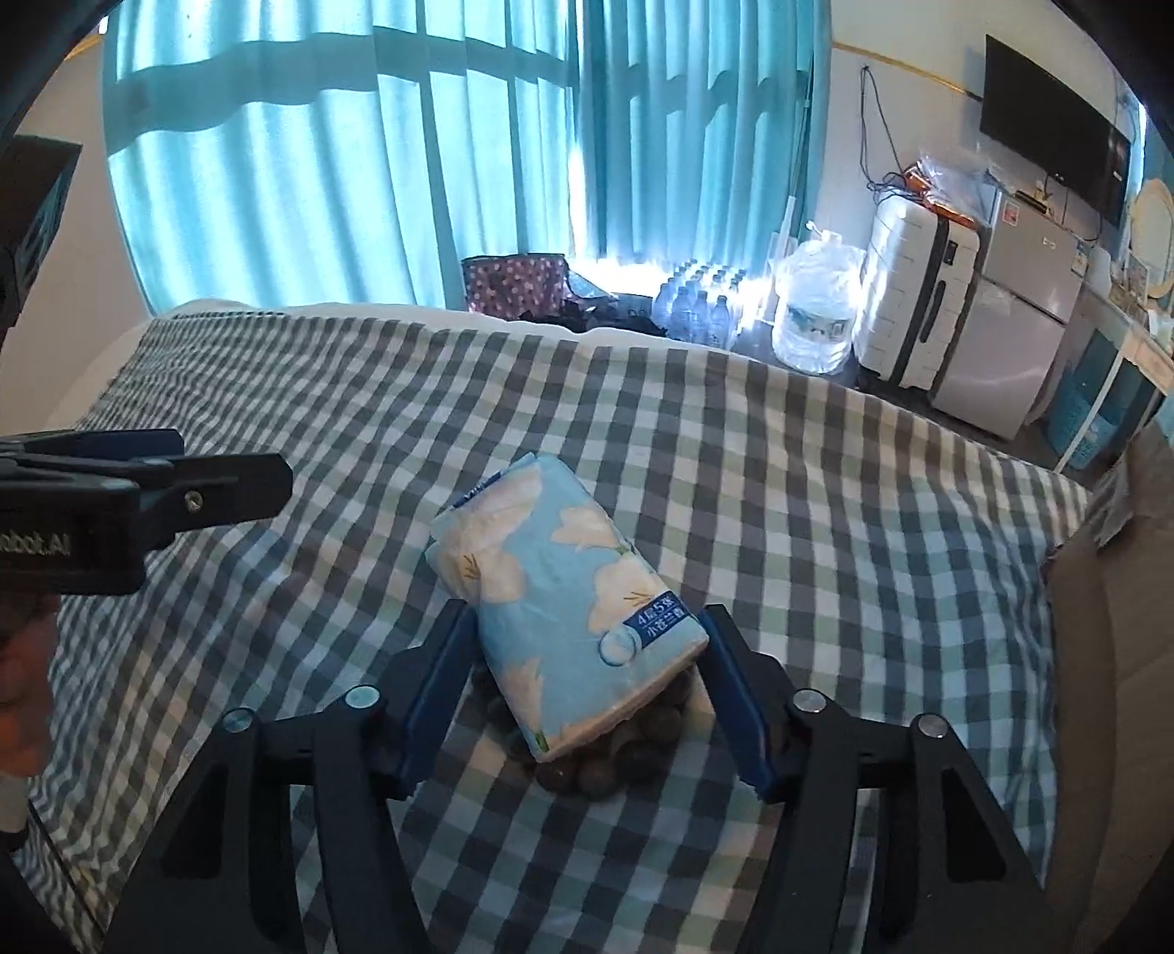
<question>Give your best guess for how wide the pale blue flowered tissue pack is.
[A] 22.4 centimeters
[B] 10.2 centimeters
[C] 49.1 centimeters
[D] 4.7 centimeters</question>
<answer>[D] 4.7 centimeters</answer>
